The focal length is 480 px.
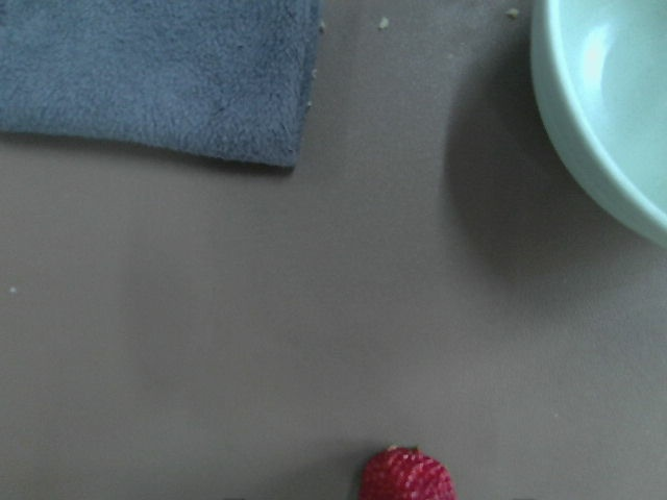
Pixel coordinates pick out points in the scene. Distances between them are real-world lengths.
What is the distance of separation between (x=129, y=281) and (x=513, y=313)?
0.455 ft

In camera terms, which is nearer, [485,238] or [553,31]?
[553,31]

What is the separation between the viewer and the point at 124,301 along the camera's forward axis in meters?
0.176

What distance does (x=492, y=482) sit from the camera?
0.555 feet

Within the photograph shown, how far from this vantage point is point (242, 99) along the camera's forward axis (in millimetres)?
165

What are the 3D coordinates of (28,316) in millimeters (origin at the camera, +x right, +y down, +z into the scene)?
(-113, 25, 177)

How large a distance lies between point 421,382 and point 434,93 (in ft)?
0.341

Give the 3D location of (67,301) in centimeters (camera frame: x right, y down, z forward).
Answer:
(-9.8, 1.9, 17.6)

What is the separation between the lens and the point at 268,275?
0.572ft

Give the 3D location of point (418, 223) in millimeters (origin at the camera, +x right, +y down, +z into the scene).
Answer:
(30, -9, 173)

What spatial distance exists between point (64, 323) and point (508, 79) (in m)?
0.184

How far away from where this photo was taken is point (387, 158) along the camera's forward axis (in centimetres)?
17.4

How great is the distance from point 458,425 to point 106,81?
0.172m

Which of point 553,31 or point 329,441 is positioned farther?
point 329,441

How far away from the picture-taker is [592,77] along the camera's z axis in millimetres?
170

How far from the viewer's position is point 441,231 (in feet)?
0.566

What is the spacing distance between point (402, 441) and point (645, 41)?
165 millimetres

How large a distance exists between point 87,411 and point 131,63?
0.414ft

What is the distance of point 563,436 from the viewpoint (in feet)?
0.555

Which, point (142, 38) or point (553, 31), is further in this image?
point (142, 38)

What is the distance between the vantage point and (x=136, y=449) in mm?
174
